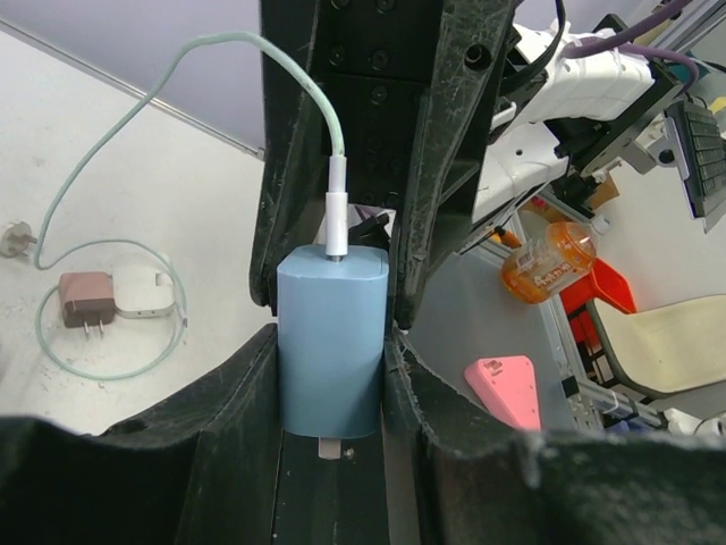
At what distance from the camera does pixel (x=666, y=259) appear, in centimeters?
approx. 241.6 centimeters
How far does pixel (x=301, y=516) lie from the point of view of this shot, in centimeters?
approx. 45.3 centimeters
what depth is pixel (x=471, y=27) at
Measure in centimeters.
approx. 14.0 centimeters
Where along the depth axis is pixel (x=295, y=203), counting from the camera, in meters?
approx. 0.140 meters
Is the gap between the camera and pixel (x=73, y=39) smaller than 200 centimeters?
yes
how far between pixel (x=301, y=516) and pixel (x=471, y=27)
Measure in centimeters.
approx. 44.1 centimeters
